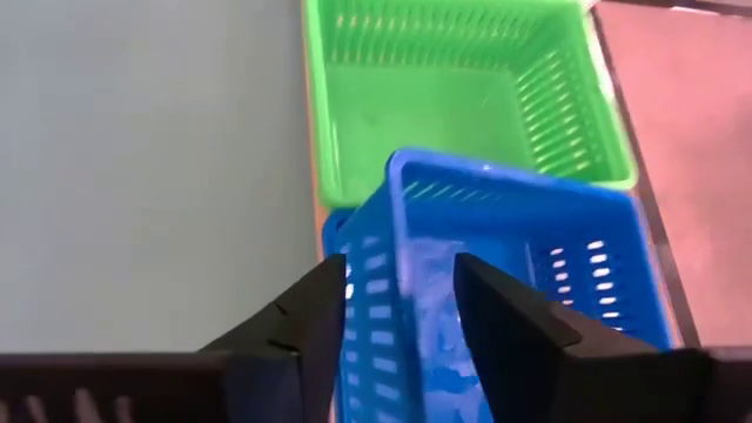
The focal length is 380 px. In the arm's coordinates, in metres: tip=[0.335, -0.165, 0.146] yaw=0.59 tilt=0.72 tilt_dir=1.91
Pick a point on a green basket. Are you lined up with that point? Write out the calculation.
Green basket: at (461, 76)
Spot straight below the gripper: (409, 276)
Gap right in the picture ≈ 0.087 m
Gap up in the picture ≈ 0.181 m
Picture right, in the arm's axes = (cos(yaw), sin(yaw)) = (cos(0.59), sin(0.59)) = (0.831, 0.556)
Picture up, in the arm's axes = (-sin(yaw), cos(yaw)) = (-0.556, 0.831)
Move = gap right * picture right + gap up * picture up = 0.087 * (0.831, 0.556) + 0.181 * (-0.556, 0.831) = (-0.028, 0.199) m
New position = tip + move = (0.335, -0.165) + (-0.028, 0.199) = (0.307, 0.034) m
Length of the move = sqrt((-0.028)^2 + 0.199^2) = 0.201 m
Lined up (within 0.02 m)? 0.201 >= 0.02, so no
